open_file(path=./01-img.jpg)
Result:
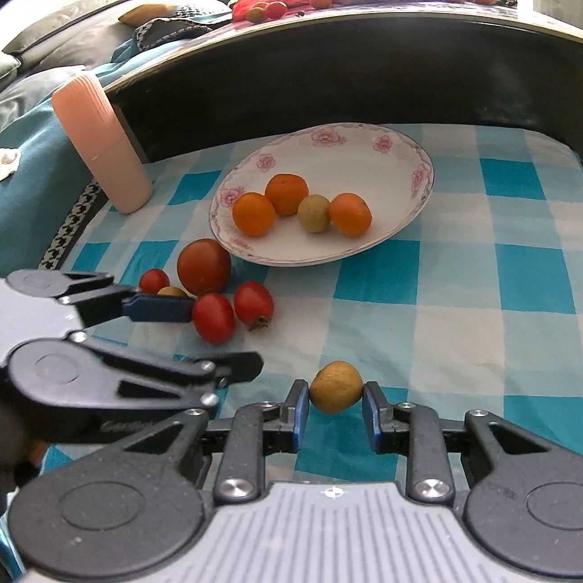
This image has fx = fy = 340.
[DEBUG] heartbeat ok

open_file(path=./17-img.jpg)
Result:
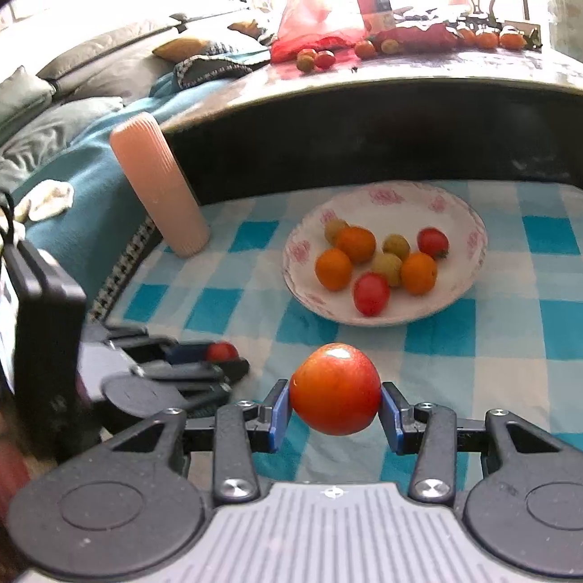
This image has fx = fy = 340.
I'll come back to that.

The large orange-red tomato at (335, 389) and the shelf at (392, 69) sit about 348 millimetres from each other.
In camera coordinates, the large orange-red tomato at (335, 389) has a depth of 124 millimetres.
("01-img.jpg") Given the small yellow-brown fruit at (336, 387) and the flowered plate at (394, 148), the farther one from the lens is the flowered plate.
